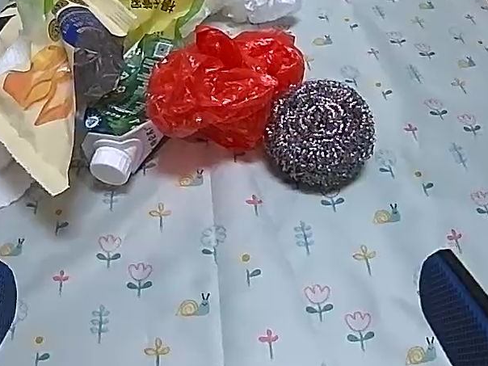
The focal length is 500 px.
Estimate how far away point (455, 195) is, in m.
0.312
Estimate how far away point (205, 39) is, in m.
0.315
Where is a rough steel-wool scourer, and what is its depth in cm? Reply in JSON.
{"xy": [319, 134], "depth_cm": 32.2}
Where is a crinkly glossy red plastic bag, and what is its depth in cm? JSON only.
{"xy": [225, 84], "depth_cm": 31.7}
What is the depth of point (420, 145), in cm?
34.8
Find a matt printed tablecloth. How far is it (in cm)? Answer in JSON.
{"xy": [212, 363], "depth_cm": 25.0}
